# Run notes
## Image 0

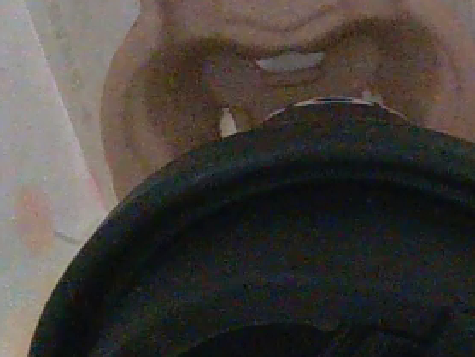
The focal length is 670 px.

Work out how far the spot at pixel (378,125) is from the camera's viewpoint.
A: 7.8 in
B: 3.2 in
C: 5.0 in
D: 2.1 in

B: 3.2 in

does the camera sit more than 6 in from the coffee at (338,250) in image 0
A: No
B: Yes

A: No

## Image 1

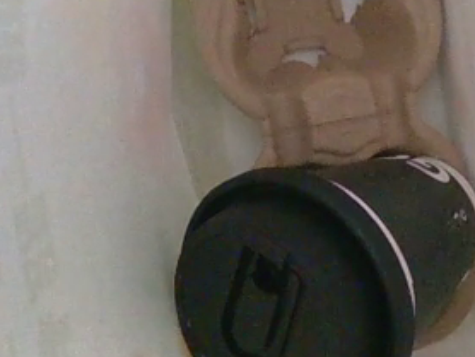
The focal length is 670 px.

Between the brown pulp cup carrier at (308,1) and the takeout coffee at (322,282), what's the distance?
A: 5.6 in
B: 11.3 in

A: 5.6 in

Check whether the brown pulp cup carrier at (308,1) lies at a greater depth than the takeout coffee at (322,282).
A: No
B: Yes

B: Yes

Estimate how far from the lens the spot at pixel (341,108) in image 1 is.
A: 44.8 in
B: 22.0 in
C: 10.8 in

C: 10.8 in

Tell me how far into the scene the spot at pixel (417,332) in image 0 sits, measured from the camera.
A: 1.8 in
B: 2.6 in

B: 2.6 in

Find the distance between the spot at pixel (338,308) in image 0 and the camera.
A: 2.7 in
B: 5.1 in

A: 2.7 in

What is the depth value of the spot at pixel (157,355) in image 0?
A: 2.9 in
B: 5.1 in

A: 2.9 in

